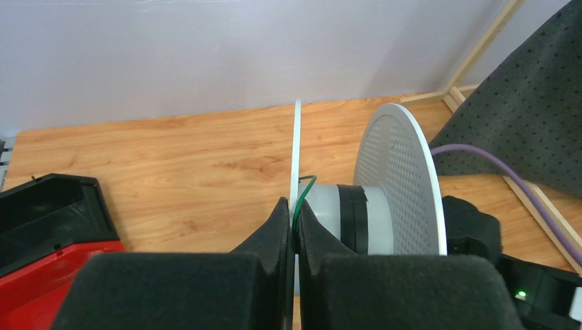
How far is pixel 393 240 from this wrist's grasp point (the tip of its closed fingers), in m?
0.064

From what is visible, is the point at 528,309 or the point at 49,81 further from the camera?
the point at 49,81

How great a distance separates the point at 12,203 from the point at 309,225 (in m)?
0.508

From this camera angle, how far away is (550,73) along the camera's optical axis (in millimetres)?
388

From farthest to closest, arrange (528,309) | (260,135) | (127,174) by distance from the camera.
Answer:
(260,135), (127,174), (528,309)

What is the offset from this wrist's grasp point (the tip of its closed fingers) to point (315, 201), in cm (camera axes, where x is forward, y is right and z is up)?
(3.1, 1.2, -0.2)

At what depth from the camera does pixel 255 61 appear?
53.5cm

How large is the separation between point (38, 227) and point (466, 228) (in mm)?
586

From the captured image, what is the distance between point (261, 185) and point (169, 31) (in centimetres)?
29.0

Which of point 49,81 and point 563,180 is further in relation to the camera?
point 563,180

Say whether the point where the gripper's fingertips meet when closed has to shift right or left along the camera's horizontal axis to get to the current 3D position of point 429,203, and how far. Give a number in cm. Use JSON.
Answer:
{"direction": "right", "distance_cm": 6.1}

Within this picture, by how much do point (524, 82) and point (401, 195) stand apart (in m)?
0.364

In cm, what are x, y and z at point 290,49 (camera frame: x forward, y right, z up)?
(53.1, -1.0, 21.3)

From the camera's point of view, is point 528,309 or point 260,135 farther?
point 260,135

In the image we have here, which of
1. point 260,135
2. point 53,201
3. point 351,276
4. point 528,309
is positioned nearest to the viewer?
point 351,276

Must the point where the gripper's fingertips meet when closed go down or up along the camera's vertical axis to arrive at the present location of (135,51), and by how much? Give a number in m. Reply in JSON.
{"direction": "up", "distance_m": 0.202}

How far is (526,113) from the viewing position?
0.452m

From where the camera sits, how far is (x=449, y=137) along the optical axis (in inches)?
19.18

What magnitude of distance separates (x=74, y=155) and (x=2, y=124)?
133 millimetres

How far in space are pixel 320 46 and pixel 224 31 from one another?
0.575 ft

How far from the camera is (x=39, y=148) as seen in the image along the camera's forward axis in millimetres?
523

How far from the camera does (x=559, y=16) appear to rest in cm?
33.3

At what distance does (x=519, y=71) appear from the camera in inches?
15.04

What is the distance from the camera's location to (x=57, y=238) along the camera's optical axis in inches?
17.64

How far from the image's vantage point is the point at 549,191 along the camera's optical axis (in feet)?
2.036

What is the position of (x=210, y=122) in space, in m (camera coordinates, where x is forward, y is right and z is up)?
(0.601, -0.174, 0.092)

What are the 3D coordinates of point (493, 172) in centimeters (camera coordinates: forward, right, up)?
(57.7, 38.9, -1.0)
